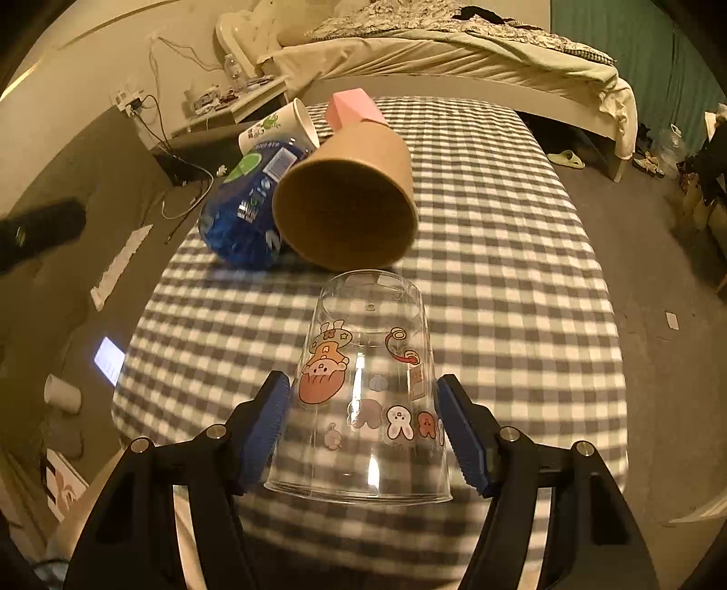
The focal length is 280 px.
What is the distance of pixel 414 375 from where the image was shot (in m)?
0.103

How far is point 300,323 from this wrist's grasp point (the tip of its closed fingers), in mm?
65

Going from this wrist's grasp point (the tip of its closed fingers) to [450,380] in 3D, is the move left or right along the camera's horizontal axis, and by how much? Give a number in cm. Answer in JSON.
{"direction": "right", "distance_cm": 3.2}

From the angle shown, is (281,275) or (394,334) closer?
(394,334)

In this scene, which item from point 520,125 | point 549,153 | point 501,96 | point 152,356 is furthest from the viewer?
point 549,153

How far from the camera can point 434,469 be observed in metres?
0.083

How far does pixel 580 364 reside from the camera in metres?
0.129

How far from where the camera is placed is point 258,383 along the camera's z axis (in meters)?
0.155

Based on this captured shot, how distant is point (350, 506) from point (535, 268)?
0.615ft

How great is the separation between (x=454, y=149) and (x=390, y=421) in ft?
0.942

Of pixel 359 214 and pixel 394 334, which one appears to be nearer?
pixel 394 334

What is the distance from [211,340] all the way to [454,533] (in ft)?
0.627

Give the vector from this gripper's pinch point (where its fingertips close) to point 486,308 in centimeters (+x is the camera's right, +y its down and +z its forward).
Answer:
(7.4, -3.4, 3.0)

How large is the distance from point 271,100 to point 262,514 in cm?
145.1

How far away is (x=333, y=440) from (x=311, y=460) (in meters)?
0.011

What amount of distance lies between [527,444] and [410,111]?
42.2 cm

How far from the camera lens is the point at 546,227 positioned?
18.7cm

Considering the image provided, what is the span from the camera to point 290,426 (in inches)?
3.68

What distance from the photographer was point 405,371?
103 mm

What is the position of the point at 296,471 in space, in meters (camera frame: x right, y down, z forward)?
(-0.023, 0.057, 0.082)

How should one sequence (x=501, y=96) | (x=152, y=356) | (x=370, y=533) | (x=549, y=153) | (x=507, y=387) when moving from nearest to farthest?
(x=370, y=533) < (x=507, y=387) < (x=152, y=356) < (x=501, y=96) < (x=549, y=153)

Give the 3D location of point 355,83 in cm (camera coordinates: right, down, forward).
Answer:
(-3.7, -103.9, 101.0)

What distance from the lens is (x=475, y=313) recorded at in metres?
0.159

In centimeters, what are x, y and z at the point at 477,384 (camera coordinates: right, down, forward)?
(6.1, 4.3, 13.7)

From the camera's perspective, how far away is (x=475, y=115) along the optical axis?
318 mm

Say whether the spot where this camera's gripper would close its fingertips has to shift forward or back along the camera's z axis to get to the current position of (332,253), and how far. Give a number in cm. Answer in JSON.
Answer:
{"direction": "forward", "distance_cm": 5.4}

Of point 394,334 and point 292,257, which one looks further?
point 292,257
